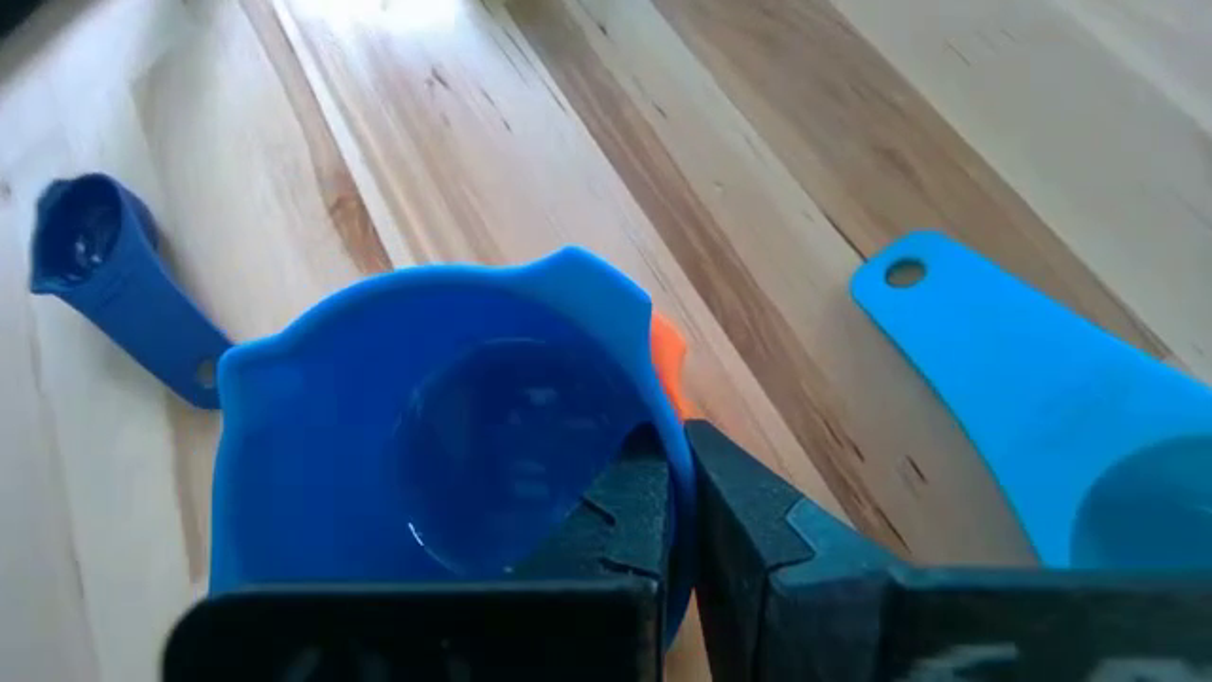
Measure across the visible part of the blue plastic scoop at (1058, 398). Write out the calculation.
Actual span ≈ 3.9 cm
Edges: (981, 455), (1132, 346)
Span in pixels = √((1132 − 981)² + (455 − 346)²) = 186 px
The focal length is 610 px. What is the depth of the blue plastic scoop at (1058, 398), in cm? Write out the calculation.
Distance from the camera = focal length × actual span / span in pixels = 610 × 3.9 / 186 = 12.8 cm
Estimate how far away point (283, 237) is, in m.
0.25
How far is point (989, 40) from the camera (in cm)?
18.0
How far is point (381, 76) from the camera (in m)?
0.25
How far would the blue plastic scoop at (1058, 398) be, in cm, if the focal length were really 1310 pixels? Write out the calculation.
Distance from the camera = focal length × actual span / span in pixels = 1310 × 3.9 / 186 = 27.5 cm
